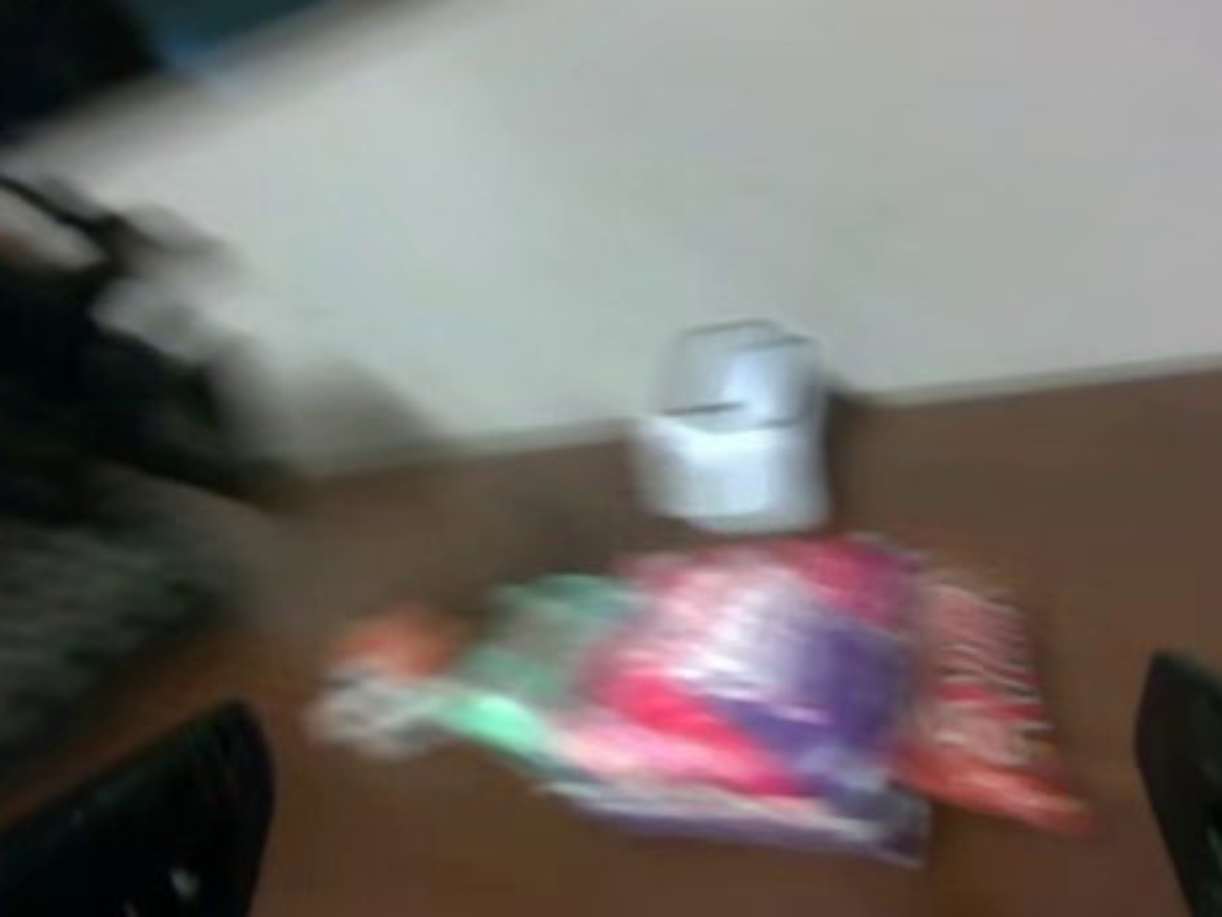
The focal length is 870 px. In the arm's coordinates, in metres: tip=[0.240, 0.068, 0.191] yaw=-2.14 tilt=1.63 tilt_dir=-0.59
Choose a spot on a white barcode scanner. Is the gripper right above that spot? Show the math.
White barcode scanner: at (731, 423)
Going straight down, the gripper lands: below the picture
Gap right in the picture ~ -0.003 m
Gap up in the picture ~ 0.405 m
Picture right, in the arm's axes = (cos(yaw), sin(yaw)) = (cos(-2.14), sin(-2.14)) = (-0.539, -0.842)
Picture up, in the arm's axes = (-sin(yaw), cos(yaw)) = (0.842, -0.539)
Move = gap right * picture right + gap up * picture up = -0.003 * (-0.539, -0.842) + 0.405 * (0.842, -0.539) = (0.343, -0.216) m
New position = tip + move = (0.240, 0.068) + (0.343, -0.216) = (0.583, -0.148) m
Distance to move = sqrt(0.343**2 + (-0.216)**2) = 0.405 m
Lined up (within 0.02 m)? 0.405 >= 0.02, so no
